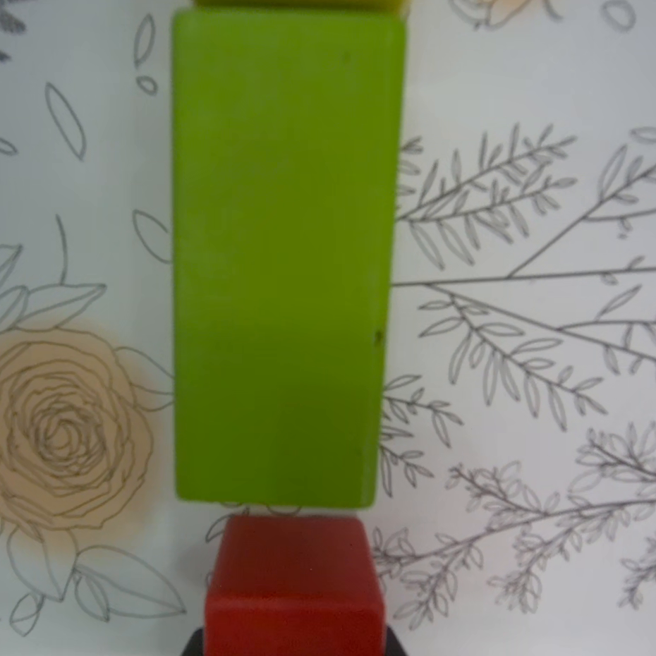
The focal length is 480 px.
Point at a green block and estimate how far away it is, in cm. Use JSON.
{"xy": [281, 252], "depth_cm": 6.3}
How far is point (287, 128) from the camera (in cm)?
6.0
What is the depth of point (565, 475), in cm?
9.8
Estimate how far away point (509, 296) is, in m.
0.091
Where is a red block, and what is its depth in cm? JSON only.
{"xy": [294, 597], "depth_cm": 7.6}
